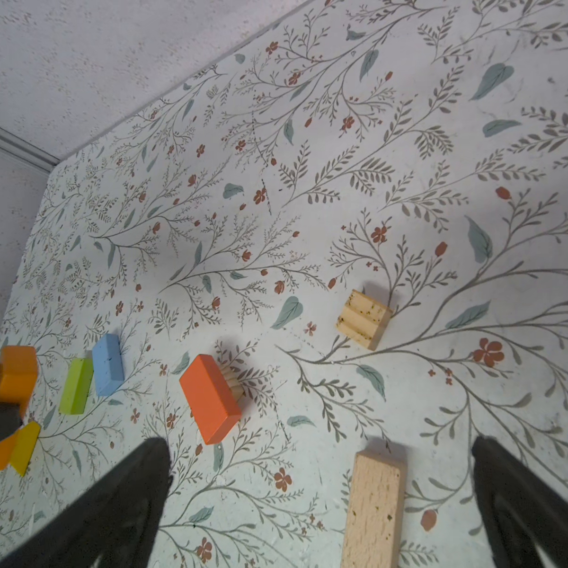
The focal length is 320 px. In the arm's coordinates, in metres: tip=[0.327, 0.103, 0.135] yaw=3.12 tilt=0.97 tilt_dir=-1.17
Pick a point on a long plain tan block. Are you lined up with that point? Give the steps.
Long plain tan block: pixel (375, 507)
Where the gripper would land if lowered vertically: (422, 434)
Gap right in the image ≈ -0.028 m
Gap up in the image ≈ -0.036 m
Image right, in the arm's axes = (cos(yaw), sin(yaw)) = (cos(3.12), sin(3.12)) = (-1.000, 0.022)
Image up, in the arm's axes = (-sin(yaw), cos(yaw)) = (-0.022, -1.000)
Move = gap right × image right + gap up × image up = -0.028 × (-1.000, 0.022) + (-0.036) × (-0.022, -1.000) = (0.029, 0.035) m
Goal = tip + move = (0.327, 0.103) + (0.029, 0.035) = (0.356, 0.138) m
Length of the move = √(0.029² + 0.035²) = 0.045 m
Lined up (within 0.02 m)? 0.045 ≥ 0.02, so no
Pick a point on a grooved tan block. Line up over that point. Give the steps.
Grooved tan block: pixel (363, 320)
Where the gripper would land if lowered vertically: (422, 434)
Gap right in the image ≈ -0.027 m
Gap up in the image ≈ 0.066 m
Image right, in the arm's axes = (cos(yaw), sin(yaw)) = (cos(3.12), sin(3.12)) = (-1.000, 0.022)
Image up, in the arm's axes = (-sin(yaw), cos(yaw)) = (-0.022, -1.000)
Move = gap right × image right + gap up × image up = -0.027 × (-1.000, 0.022) + 0.066 × (-0.022, -1.000) = (0.026, -0.067) m
Goal = tip + move = (0.327, 0.103) + (0.026, -0.067) = (0.353, 0.036) m
Length of the move = √(0.026² + (-0.067)²) = 0.072 m
Lined up before moving (within 0.02 m)? 0.072 ≥ 0.02, so no
